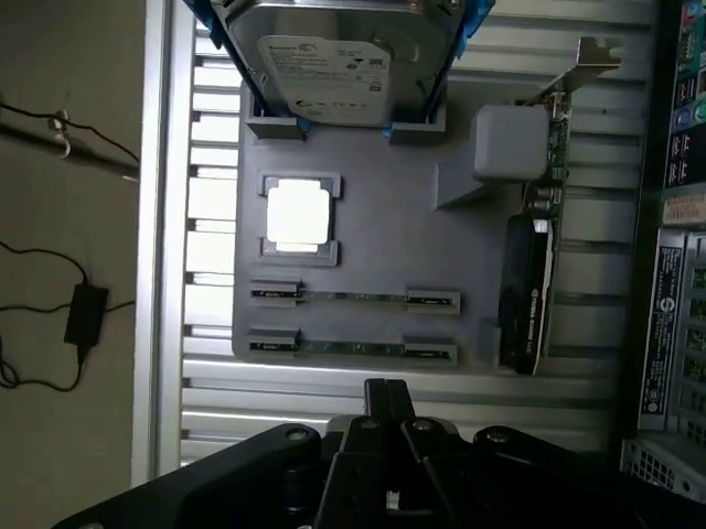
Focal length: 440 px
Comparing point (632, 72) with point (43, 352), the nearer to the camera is point (632, 72).
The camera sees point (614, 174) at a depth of 1.0 feet.
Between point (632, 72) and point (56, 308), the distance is 4.5 feet.
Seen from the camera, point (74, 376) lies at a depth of 4.0 feet.
